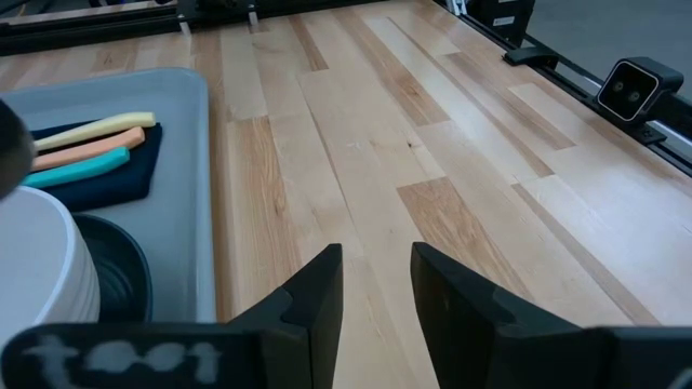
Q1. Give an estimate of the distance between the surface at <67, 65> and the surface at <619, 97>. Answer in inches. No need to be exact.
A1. 26 in.

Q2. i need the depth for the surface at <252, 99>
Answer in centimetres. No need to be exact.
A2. 40 cm.

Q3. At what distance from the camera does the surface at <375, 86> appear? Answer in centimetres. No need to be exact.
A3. 41 cm.

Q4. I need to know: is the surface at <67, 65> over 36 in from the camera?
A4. No.

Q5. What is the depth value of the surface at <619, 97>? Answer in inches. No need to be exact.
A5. 13 in.

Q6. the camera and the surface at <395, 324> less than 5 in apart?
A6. No.

